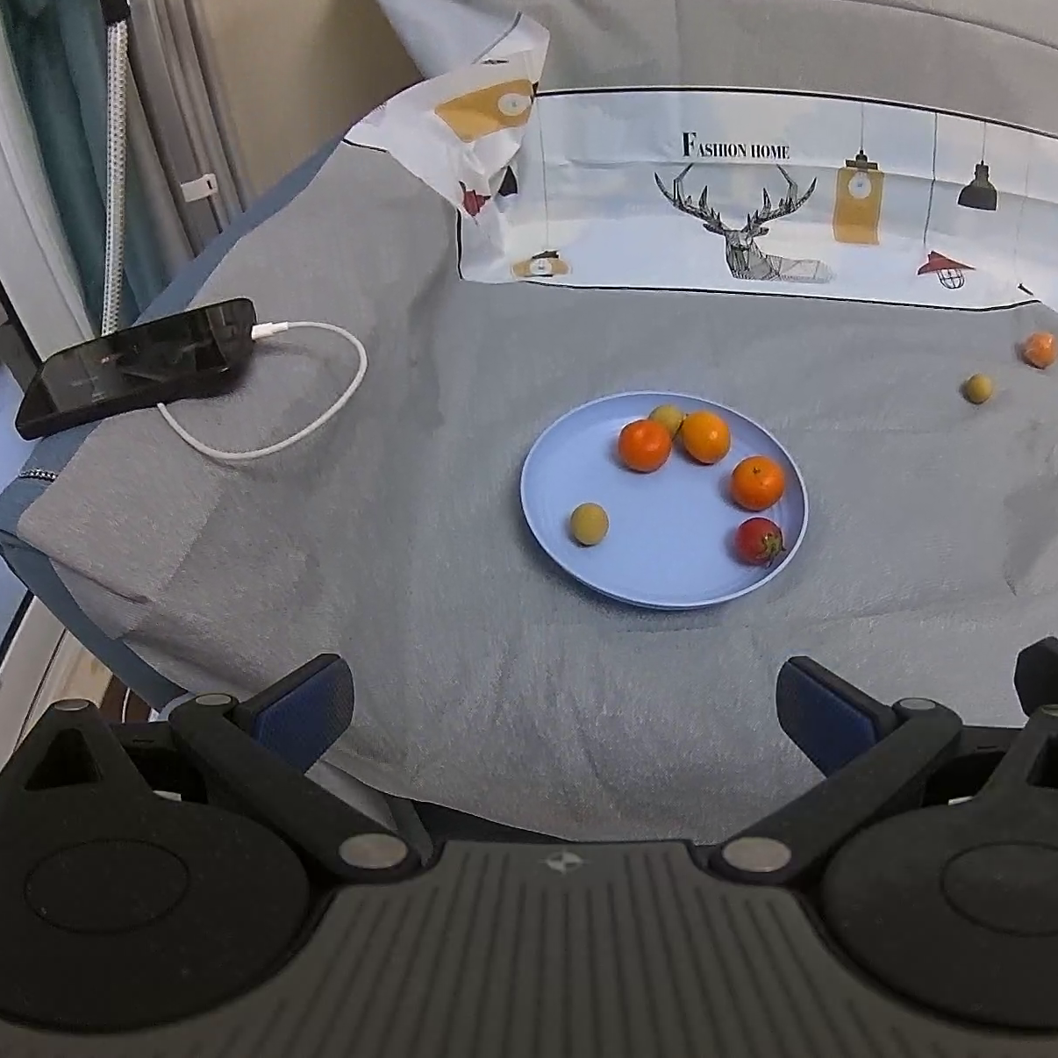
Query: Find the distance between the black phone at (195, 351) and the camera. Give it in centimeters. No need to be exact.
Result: That's 32 cm.
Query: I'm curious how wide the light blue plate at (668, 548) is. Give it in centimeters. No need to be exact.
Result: 19 cm or so.
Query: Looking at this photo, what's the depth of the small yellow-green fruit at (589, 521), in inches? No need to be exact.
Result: That's 17 in.
